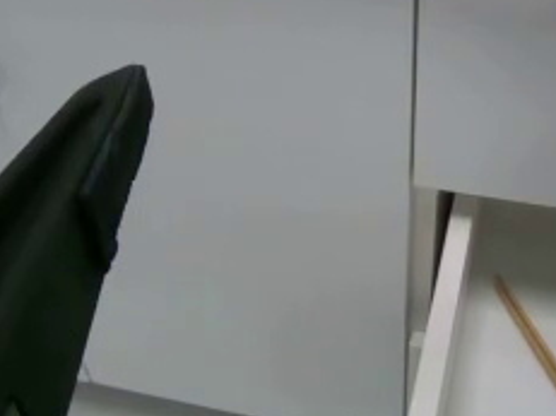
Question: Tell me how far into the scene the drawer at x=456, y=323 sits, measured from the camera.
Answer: Close to 57.7 cm.

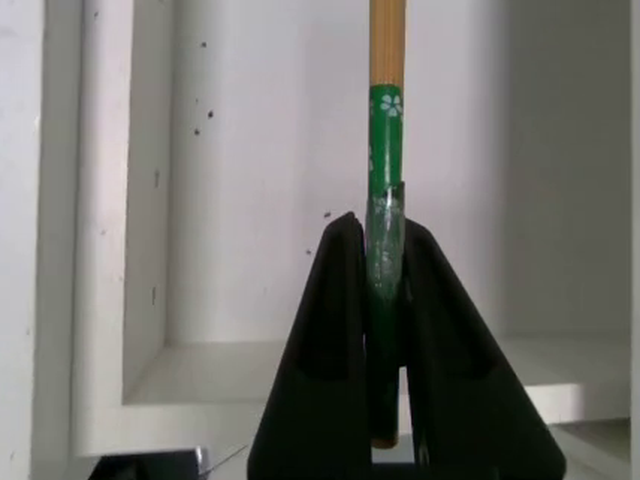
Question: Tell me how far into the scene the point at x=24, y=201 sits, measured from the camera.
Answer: Close to 15.6 cm.

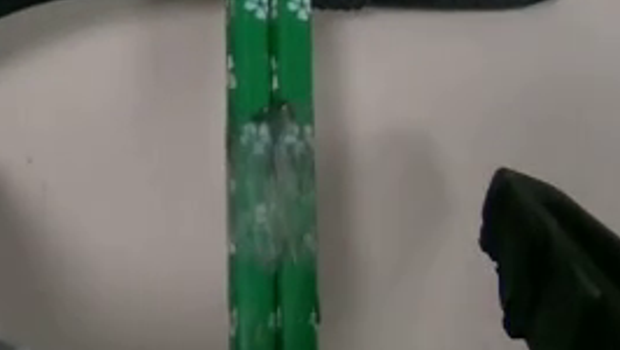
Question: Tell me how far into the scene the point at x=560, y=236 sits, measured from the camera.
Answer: Close to 10.9 cm.

